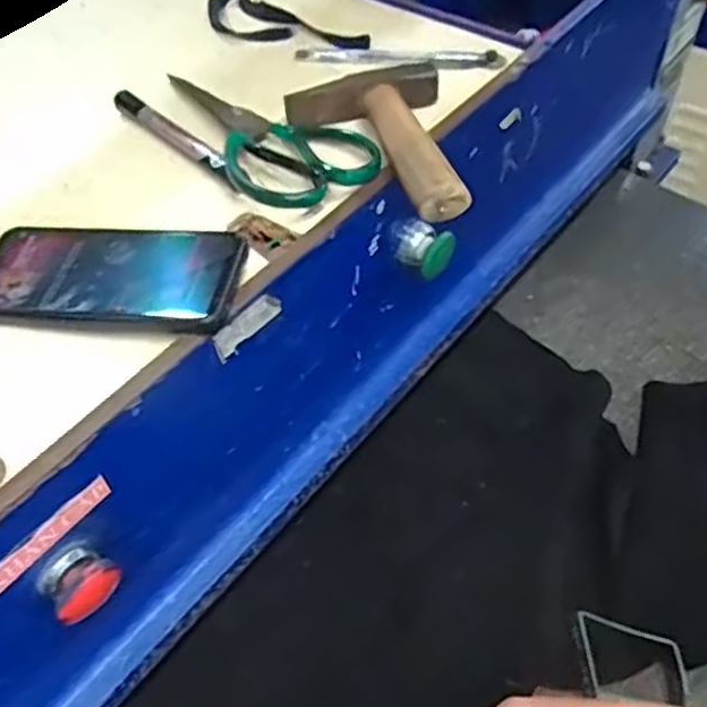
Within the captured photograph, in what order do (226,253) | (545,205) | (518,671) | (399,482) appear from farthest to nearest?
(545,205), (399,482), (518,671), (226,253)

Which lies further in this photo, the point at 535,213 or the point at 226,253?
the point at 535,213

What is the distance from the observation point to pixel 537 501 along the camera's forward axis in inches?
25.22

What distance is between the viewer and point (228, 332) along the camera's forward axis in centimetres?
41.9

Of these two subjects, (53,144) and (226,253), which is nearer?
(226,253)

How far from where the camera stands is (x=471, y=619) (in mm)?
589

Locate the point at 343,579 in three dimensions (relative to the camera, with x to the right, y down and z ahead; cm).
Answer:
(-0.8, 19.0, 62.0)

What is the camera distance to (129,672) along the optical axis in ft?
1.615

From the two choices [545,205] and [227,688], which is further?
[545,205]

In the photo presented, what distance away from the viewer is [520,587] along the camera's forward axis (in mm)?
600

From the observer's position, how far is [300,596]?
2.006ft

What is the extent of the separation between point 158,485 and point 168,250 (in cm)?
14.2

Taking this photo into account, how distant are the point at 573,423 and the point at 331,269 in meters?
0.308

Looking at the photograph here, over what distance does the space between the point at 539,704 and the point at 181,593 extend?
247 millimetres

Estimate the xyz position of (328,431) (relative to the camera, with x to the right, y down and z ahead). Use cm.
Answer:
(-2.1, 6.2, 59.3)

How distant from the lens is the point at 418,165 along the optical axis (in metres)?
0.447

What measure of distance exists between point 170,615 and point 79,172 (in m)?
0.316

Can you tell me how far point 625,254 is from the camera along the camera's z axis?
0.852 meters

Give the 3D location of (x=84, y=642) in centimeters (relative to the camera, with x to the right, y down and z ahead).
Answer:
(-17.0, 18.3, 46.4)

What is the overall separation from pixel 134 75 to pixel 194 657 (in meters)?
0.463

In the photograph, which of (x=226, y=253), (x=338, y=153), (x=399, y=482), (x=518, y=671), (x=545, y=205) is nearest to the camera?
(x=226, y=253)

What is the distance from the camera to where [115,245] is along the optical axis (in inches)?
17.54

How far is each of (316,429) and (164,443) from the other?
0.180m
